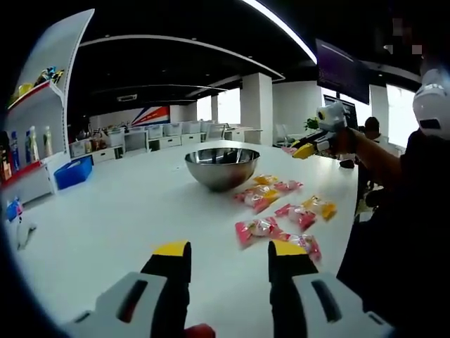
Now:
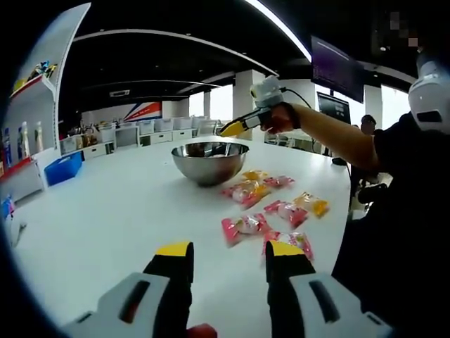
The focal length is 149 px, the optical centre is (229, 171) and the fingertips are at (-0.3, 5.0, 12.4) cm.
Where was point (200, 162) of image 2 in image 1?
[212, 168]
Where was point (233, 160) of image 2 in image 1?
[245, 166]
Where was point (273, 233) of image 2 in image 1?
[283, 235]
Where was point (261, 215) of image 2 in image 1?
[272, 219]
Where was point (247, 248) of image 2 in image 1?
[259, 250]
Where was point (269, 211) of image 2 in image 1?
[280, 215]
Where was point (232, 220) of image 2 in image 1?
[245, 224]
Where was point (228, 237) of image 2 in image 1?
[242, 240]
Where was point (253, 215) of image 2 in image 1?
[265, 219]
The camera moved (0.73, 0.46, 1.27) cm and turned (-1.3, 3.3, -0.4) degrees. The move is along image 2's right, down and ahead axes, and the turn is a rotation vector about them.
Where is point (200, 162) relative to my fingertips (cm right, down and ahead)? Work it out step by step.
In image 1: (212, 168)
Lens distortion: small
With the camera's turn undone = (212, 168) rotated by (1.3, -3.3, 0.4) degrees = (203, 164)
Parallax in x = 203 - 200 = 3 px, too small to triangulate
Estimated depth ≈ 28.9 cm
Right of the camera ≈ -5.9 cm
Down from the camera ≈ -1.8 cm
From the fingertips = (right, down, depth) - fingertips = (-5.9, -1.8, 28.9) - (-0.3, 5.0, 12.4) = (-5.6, -6.8, 16.5) cm
Between the fingers? no
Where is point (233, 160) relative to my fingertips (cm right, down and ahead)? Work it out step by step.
In image 1: (245, 166)
Lens distortion: small
With the camera's turn undone = (245, 166) rotated by (1.3, -3.3, 0.4) degrees = (236, 163)
Parallax in x = 236 - 233 = 3 px, too small to triangulate
Estimated depth ≈ 30.6 cm
Right of the camera ≈ 0.7 cm
Down from the camera ≈ -2.4 cm
From the fingertips = (right, down, depth) - fingertips = (0.7, -2.4, 30.6) - (-0.3, 5.0, 12.4) = (1.0, -7.4, 18.2) cm
Between the fingers? no
